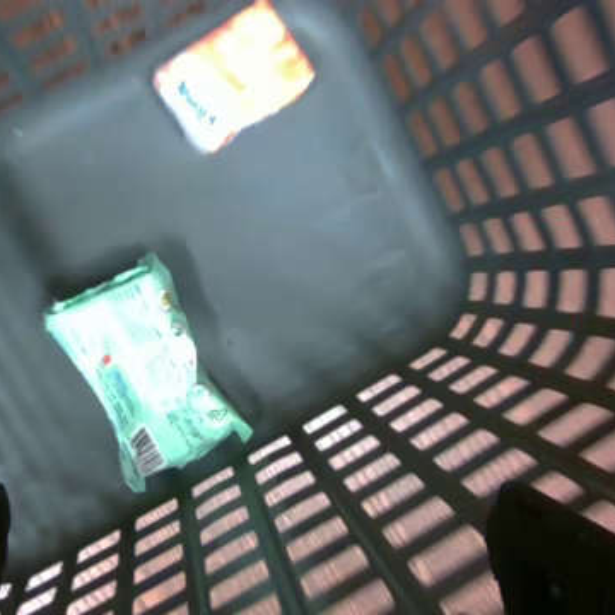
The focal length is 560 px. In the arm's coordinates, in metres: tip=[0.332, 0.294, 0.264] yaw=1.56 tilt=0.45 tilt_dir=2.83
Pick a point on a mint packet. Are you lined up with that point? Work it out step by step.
Mint packet: pixel (122, 330)
Spot straight below the gripper: (187, 358)
Offset right in the picture ≈ -0.034 m
Offset up in the picture ≈ 0.016 m
Picture right, in the arm's axes = (cos(yaw), sin(yaw)) = (cos(1.56), sin(1.56)) = (0.011, 1.000)
Picture up, in the arm's axes = (-sin(yaw), cos(yaw)) = (-1.000, 0.011)
Move = offset right × picture right + offset up × picture up = -0.034 × (0.011, 1.000) + 0.016 × (-1.000, 0.011) = (-0.016, -0.034) m
Goal = tip + move = (0.332, 0.294) + (-0.016, -0.034) = (0.316, 0.260) m
Length of the move = √((-0.016)² + (-0.034)²) = 0.038 m
Lined up (within 0.02 m)? 0.038 ≥ 0.02, so no
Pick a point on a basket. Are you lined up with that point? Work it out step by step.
Basket: pixel (520, 255)
Spot straight below the gripper: (187, 358)
Offset right in the picture ≈ 0.169 m
Offset up in the picture ≈ 0.057 m
Picture right, in the arm's axes = (cos(yaw), sin(yaw)) = (cos(1.56), sin(1.56)) = (0.011, 1.000)
Picture up, in the arm's axes = (-sin(yaw), cos(yaw)) = (-1.000, 0.011)
Move = offset right × picture right + offset up × picture up = 0.169 × (0.011, 1.000) + 0.057 × (-1.000, 0.011) = (-0.055, 0.170) m
Goal = tip + move = (0.332, 0.294) + (-0.055, 0.170) = (0.277, 0.464) m
Length of the move = √((-0.055)² + 0.170²) = 0.179 m
Lined up (within 0.02 m)? 0.179 ≥ 0.02, so no
